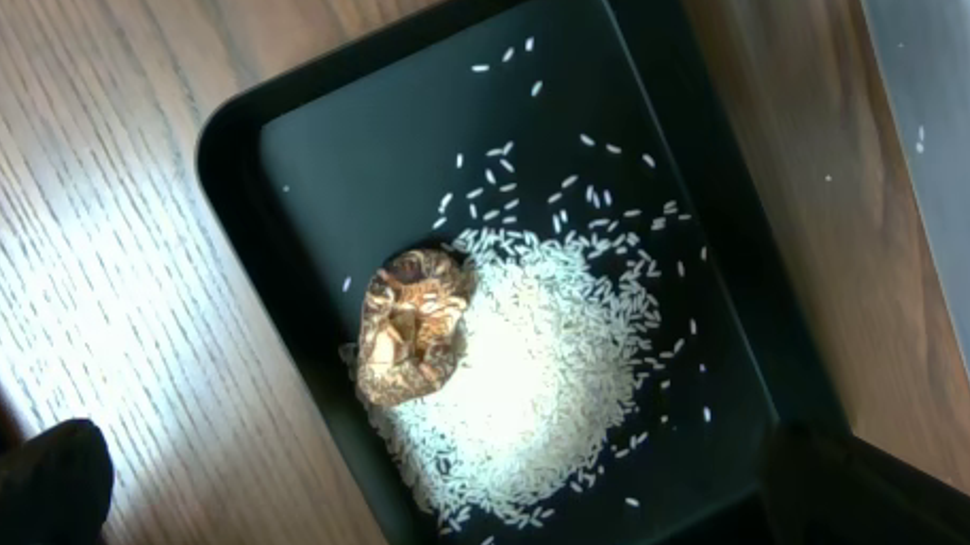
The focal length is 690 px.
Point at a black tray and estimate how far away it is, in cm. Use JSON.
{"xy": [330, 145], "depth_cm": 28.4}
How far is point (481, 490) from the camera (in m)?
0.307
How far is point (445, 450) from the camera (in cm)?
30.3
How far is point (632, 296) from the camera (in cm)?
30.5
